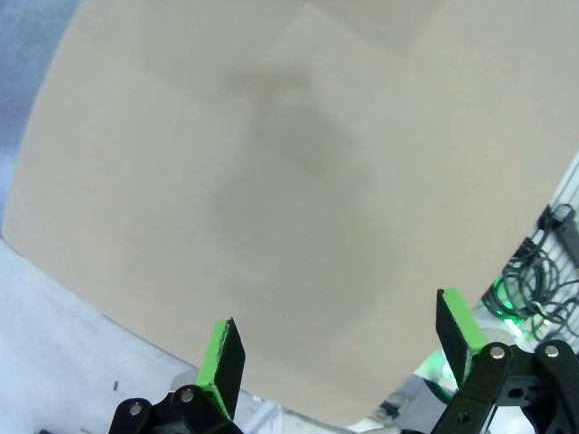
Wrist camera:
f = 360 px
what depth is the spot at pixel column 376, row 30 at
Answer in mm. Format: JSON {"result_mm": 326}
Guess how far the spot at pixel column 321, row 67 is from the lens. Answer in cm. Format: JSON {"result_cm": 33.9}
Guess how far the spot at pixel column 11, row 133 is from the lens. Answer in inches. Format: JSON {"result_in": 49.3}
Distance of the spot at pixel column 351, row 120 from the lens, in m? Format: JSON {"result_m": 0.356}
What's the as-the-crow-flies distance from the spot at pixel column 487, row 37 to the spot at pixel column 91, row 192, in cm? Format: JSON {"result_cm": 48.1}
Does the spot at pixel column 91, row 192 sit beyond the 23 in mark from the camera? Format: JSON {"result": false}
